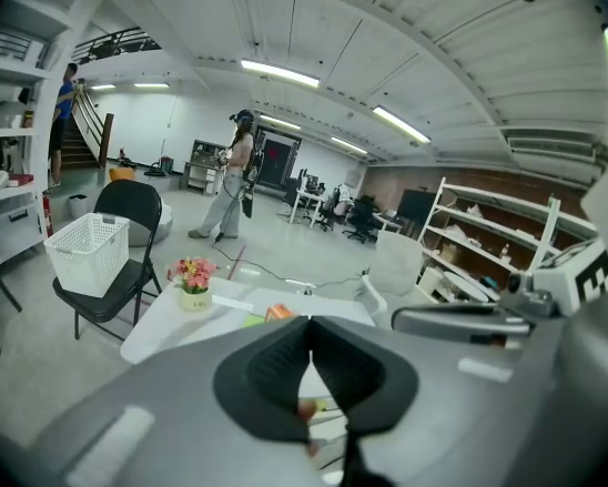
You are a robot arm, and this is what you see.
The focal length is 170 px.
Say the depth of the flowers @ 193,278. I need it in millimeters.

489 mm.

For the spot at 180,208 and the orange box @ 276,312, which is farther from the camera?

The spot at 180,208.

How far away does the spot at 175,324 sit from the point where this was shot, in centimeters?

47.1 cm.

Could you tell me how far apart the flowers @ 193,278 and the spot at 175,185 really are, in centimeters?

419.9 cm.

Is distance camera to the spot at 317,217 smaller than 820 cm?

Yes.

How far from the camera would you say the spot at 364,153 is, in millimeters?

4955 mm.

